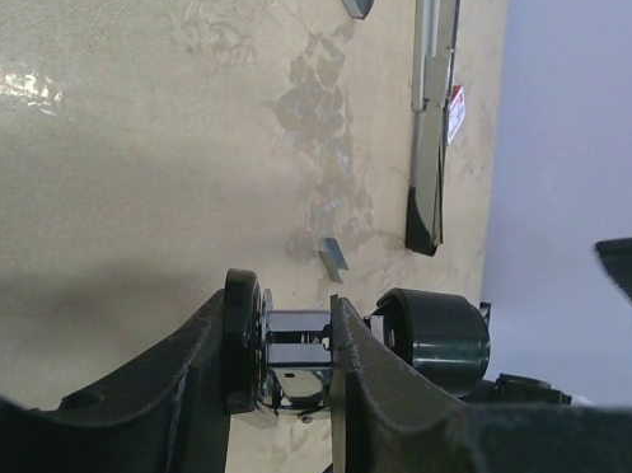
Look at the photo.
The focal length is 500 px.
depth reading for the surface at 510,182 (centimeters): 83.3
the surface at 424,168 vs the surface at 600,225 nearer camera: surface at 424,168
larger camera distance the surface at 481,195 or the surface at 441,1: surface at 481,195
viewer distance to the surface at 373,190 (centimeters): 40.6
camera depth of the surface at 354,201 (centimeters): 37.7
est. distance the surface at 481,195 to the surface at 424,168 (centimeters): 32.4
